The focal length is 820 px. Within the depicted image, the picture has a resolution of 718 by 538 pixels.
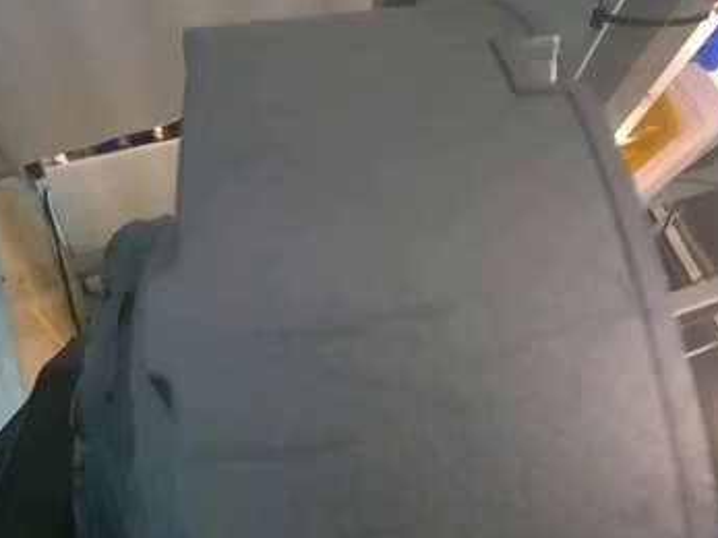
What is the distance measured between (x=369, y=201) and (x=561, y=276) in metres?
0.016

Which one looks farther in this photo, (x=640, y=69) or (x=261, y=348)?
(x=640, y=69)

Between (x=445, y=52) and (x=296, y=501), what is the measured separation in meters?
0.041

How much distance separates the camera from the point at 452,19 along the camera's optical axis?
76 mm

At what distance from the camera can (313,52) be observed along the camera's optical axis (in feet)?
0.242

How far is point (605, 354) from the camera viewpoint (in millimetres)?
63

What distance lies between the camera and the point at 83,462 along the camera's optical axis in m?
0.067

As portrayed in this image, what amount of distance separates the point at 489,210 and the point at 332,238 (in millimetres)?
13

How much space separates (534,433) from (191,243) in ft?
0.096

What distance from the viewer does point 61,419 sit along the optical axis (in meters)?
0.075

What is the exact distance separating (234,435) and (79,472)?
0.018 meters

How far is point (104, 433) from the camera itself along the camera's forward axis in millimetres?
66

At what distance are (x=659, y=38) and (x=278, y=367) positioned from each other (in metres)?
0.384

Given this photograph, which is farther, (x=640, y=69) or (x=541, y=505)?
(x=640, y=69)

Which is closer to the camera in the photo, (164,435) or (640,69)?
(164,435)

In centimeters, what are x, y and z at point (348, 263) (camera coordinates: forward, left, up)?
(6.3, 0.1, 0.0)

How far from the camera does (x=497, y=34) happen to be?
0.075 m

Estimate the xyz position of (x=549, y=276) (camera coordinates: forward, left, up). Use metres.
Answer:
(0.065, -0.014, -0.001)

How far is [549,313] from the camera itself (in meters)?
0.064

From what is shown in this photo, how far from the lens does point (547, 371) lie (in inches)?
2.46

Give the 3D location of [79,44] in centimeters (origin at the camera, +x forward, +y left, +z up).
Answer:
(77.2, 27.4, 22.1)
